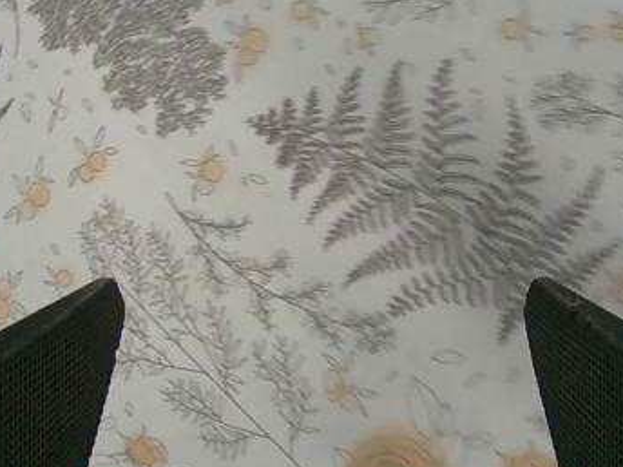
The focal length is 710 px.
How far from the camera would you say pixel (x=339, y=308) is? Reply in plain English.
The distance from the camera to pixel (x=339, y=308) is 11.8 inches.

Tell me how far into the scene pixel (x=58, y=288) sits, measured from the camera. Reply in plain English.
In camera coordinates, pixel (x=58, y=288) has a depth of 13.6 inches.

Tell me how far into the scene pixel (x=143, y=26) sits, measured from the camera. Reply in plain English.
The distance from the camera to pixel (x=143, y=26) is 12.8 inches.

What distance is pixel (x=256, y=160) from the camera at? Reply in plain English.
In camera coordinates, pixel (x=256, y=160) has a depth of 12.2 inches.

How far is pixel (x=2, y=28) from where the picture was taken? Reply in plain English.
Seen from the camera, pixel (x=2, y=28) lies at a depth of 13.8 inches.

